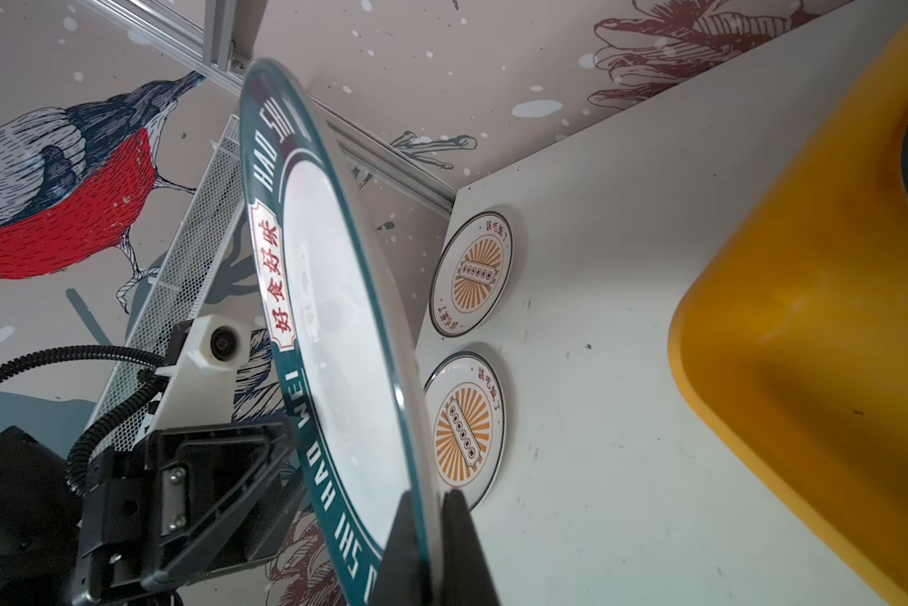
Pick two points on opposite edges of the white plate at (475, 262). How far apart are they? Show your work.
True span ~ 18.2 cm
Edge pixels: (449, 336), (493, 212)
Apparent span = sqrt((493 - 449)**2 + (336 - 212)**2) = 132 px
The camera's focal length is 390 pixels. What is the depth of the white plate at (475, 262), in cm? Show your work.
Distance = focal length * true span / apparent span = 390 * 18.2 / 132 = 53.8 cm
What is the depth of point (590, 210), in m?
0.431
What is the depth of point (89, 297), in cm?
49.0
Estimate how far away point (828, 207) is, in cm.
22.9
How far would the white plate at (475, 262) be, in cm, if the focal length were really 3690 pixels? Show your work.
Distance = focal length * true span / apparent span = 3690 * 18.2 / 132 = 508.8 cm
